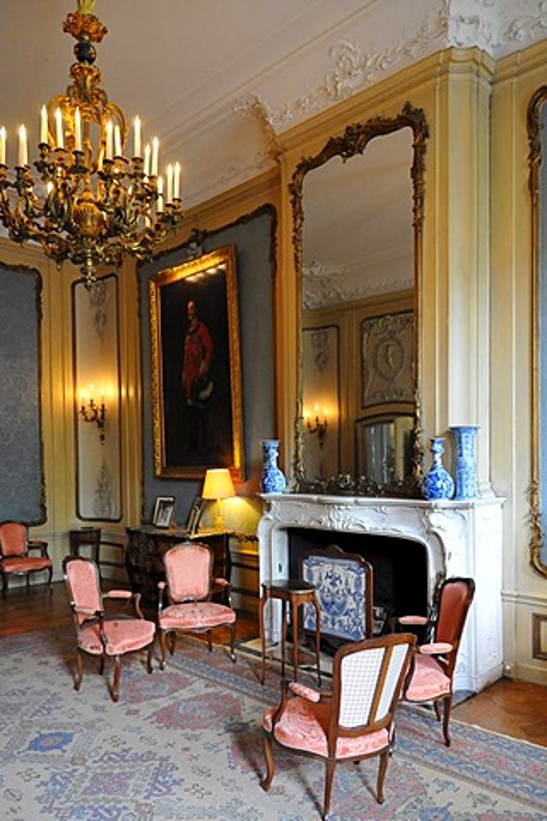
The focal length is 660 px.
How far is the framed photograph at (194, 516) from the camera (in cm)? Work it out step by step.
Edges: (199, 497), (190, 534)
Real span ~ 38.4 cm
Span in pixels = sqrt((199 - 190)**2 + (534 - 497)**2) = 38 px
Distance from the camera = focal length * real span / span in pixels = 660 * 38.4 / 38 = 666.9 cm
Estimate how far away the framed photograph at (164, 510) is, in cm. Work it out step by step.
Edges: (165, 496), (161, 528)
Real span ~ 35.0 cm
Span in pixels = sqrt((165 - 161)**2 + (528 - 496)**2) = 32 px
Distance from the camera = focal length * real span / span in pixels = 660 * 35.0 / 32 = 721.9 cm
